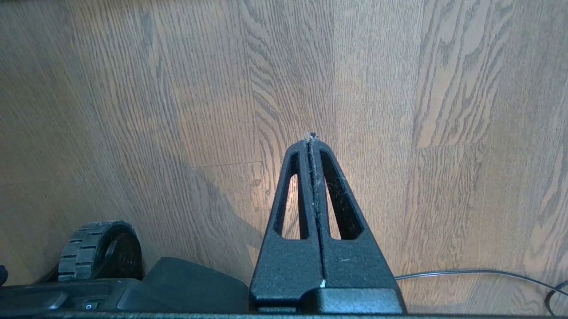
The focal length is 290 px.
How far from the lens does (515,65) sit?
1.351 ft

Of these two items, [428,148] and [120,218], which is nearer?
[428,148]

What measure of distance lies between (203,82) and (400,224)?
413 millimetres

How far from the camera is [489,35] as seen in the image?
0.395m

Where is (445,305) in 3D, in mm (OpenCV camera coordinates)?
(337, 297, 596)

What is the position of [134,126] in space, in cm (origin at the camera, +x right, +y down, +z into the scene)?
(-23.9, -5.9, 45.2)

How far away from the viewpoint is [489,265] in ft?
1.825

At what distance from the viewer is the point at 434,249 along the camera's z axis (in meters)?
0.537

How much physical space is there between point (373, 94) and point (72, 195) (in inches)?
21.16

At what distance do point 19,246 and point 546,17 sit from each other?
951 millimetres

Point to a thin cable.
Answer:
[465, 270]

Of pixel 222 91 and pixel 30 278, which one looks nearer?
pixel 222 91

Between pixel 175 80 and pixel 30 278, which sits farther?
pixel 30 278

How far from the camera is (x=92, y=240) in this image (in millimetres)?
433

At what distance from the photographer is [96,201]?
1.664ft

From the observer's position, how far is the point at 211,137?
458 mm

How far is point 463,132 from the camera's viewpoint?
448 mm

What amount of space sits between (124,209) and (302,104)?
36.7 centimetres
